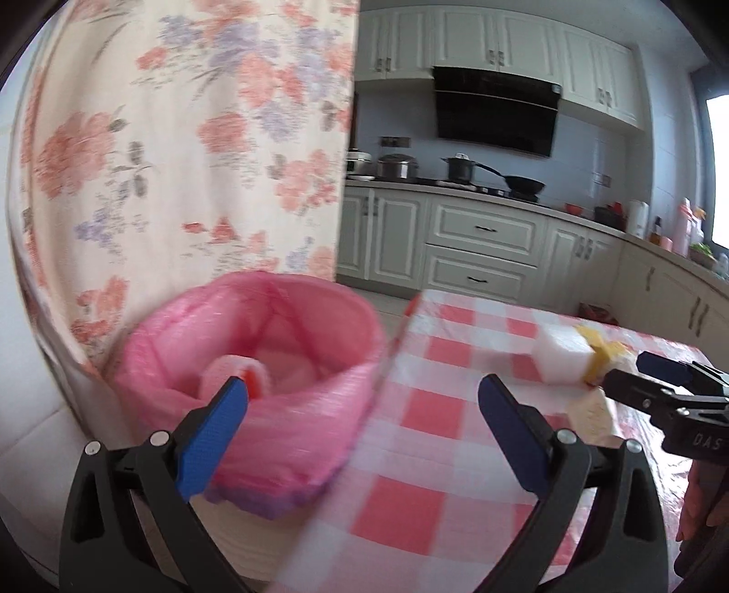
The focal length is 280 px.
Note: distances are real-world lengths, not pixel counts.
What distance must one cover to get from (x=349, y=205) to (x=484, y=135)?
1.134 metres

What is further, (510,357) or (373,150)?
(373,150)

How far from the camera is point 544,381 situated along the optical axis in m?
0.279

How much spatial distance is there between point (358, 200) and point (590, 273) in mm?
1613

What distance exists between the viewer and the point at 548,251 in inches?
55.69

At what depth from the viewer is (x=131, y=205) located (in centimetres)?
24.1

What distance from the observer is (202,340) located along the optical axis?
304mm

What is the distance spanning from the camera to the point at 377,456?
205mm

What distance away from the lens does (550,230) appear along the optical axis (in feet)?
4.498

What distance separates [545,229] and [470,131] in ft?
2.974

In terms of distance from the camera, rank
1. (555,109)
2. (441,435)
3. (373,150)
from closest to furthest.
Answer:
(441,435) < (555,109) < (373,150)

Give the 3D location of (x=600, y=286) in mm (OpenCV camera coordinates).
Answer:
(1500, -87, 1309)

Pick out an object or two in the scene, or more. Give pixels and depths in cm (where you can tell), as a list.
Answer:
- floral cloth (182, 151): 28.5 cm
- pink foam net (232, 372)
- white block (560, 358): 26.4 cm
- pink bag (255, 360)

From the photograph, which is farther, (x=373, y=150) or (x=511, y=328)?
(x=373, y=150)

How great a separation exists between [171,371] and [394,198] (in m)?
1.691

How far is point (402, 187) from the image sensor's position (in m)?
1.666

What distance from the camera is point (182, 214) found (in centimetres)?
32.0

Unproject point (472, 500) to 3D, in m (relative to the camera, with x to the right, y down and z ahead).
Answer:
(0.083, 0.151, 0.162)
